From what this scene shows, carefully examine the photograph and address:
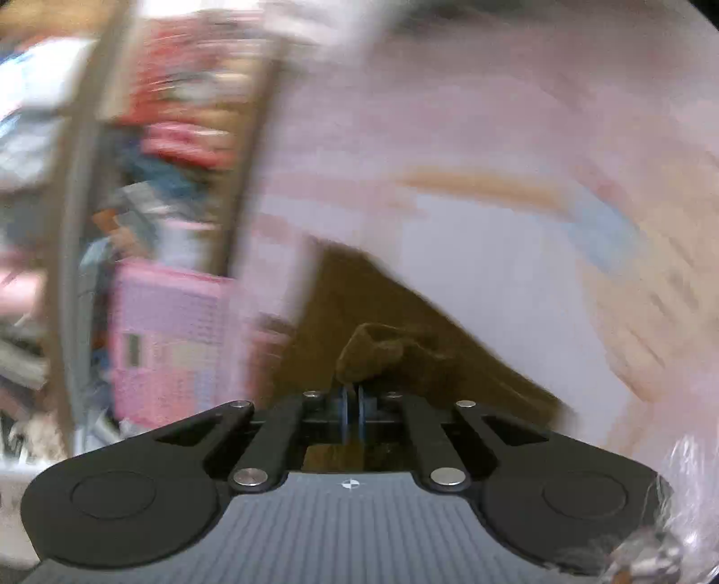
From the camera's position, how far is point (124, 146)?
19.21 inches

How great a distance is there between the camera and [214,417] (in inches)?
3.05

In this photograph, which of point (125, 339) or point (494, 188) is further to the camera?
point (125, 339)

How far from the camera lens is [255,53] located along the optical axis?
447 mm

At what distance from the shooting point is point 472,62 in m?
0.201

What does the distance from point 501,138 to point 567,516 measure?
0.215 m

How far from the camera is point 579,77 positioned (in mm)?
136

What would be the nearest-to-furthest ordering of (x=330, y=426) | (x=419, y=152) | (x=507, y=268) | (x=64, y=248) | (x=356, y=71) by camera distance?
(x=330, y=426), (x=507, y=268), (x=419, y=152), (x=356, y=71), (x=64, y=248)

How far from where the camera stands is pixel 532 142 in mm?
169

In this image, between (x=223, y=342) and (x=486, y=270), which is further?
(x=223, y=342)

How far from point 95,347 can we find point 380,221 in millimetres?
591

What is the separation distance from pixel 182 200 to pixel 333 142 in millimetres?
328

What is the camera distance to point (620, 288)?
0.127 meters

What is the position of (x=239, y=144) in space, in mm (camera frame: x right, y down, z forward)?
(-180, -258, 499)

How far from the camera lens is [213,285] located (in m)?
0.520

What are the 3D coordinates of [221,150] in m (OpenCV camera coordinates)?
(-0.226, -0.267, 0.531)

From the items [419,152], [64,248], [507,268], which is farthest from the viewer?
[64,248]

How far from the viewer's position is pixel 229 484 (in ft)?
0.176

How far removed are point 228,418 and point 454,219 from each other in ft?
0.634

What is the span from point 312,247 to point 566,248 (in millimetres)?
261

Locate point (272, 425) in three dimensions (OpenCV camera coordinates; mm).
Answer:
(-18, 30, 75)

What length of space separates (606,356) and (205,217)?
0.583 meters

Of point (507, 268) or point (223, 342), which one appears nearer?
point (507, 268)
